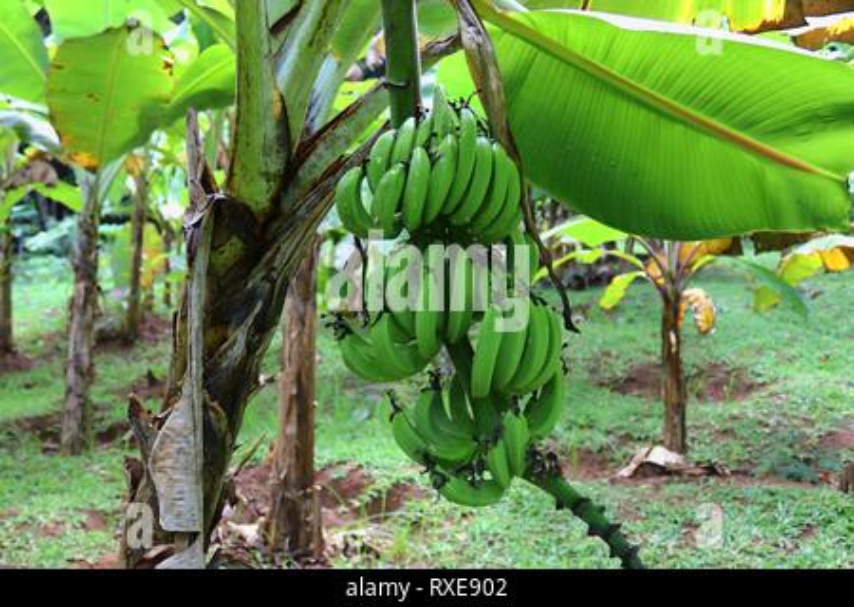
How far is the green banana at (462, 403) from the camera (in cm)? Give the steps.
Endpoints: (455, 374), (465, 432)
Real span ≈ 9.1 cm
Apparent span = √((465 − 455)² + (432 − 374)²) = 59 px
Focal length ≈ 1010 px
Distance from the camera = focal length × real span / apparent span = 1010 × 9.1 / 59 = 155.8 cm
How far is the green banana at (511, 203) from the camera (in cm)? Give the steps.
Endpoints: (519, 173), (488, 241)
Real span ≈ 11.7 cm
Apparent span = √((519 − 488)² + (241 − 173)²) = 75 px
Distance from the camera = focal length × real span / apparent span = 1010 × 11.7 / 75 = 157.6 cm
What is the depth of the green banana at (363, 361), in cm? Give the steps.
Endpoints: (344, 335), (383, 382)
Real span ≈ 9.8 cm
Apparent span = √((383 − 344)² + (382 − 335)²) = 61 px
Distance from the camera = focal length × real span / apparent span = 1010 × 9.8 / 61 = 162.3 cm
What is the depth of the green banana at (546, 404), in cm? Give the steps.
Endpoints: (564, 372), (529, 432)
Real span ≈ 11.3 cm
Apparent span = √((564 − 529)² + (432 − 372)²) = 69 px
Distance from the camera = focal length × real span / apparent span = 1010 × 11.3 / 69 = 165.4 cm
